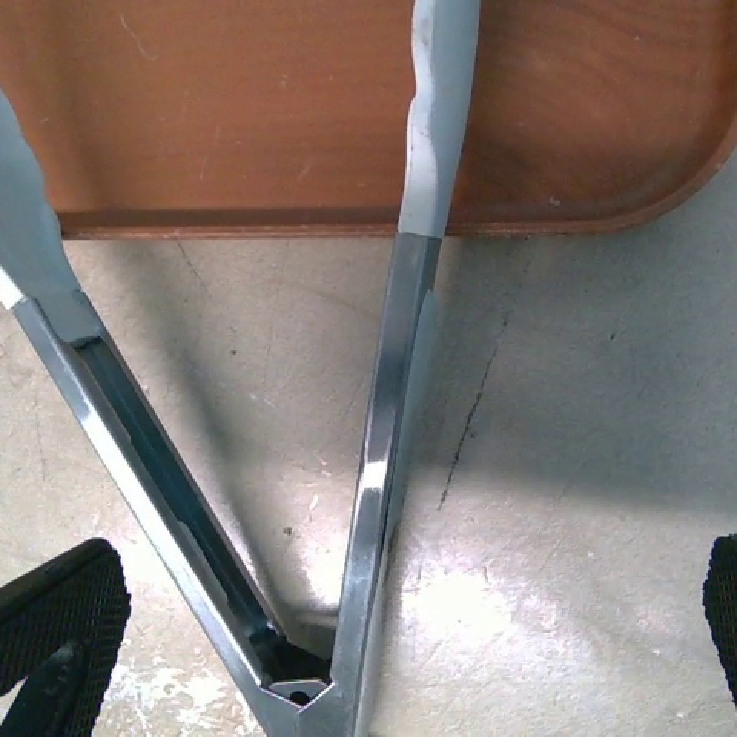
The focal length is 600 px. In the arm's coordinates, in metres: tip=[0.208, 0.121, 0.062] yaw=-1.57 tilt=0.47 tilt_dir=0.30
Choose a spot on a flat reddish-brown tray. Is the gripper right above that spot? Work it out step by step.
Flat reddish-brown tray: at (221, 108)
Where the gripper would land: (450, 484)
Offset right in the picture ~ -0.057 m
Offset up in the picture ~ 0.097 m
Picture right, in the arm's axes = (cos(yaw), sin(yaw)) = (cos(-1.57), sin(-1.57)) = (0.001, -1.000)
Picture up, in the arm's axes = (-sin(yaw), cos(yaw)) = (1.000, 0.001)
Move = offset right * picture right + offset up * picture up = -0.057 * (0.001, -1.000) + 0.097 * (1.000, 0.001) = (0.097, 0.057) m
Goal = tip + move = (0.208, 0.121) + (0.097, 0.057) = (0.305, 0.178) m
Distance to move = sqrt(0.097**2 + 0.057**2) = 0.113 m
Lined up (within 0.02 m)? 0.113 >= 0.02, so no
